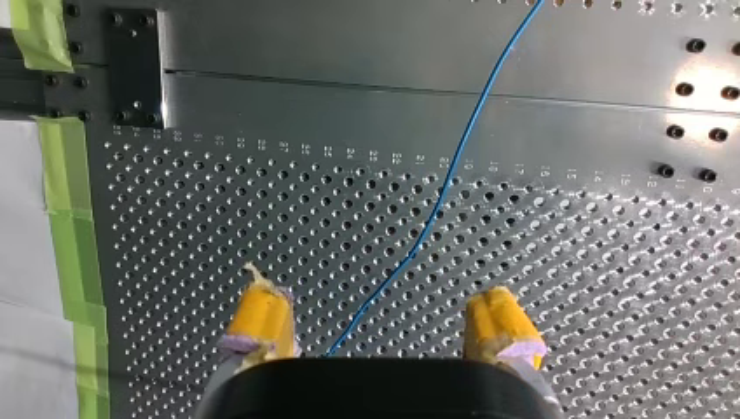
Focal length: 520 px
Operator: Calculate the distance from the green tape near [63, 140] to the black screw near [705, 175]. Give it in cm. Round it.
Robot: 55 centimetres.
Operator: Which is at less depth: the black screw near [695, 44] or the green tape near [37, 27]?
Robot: The black screw.
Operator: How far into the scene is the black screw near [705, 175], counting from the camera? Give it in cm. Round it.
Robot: 39 centimetres.
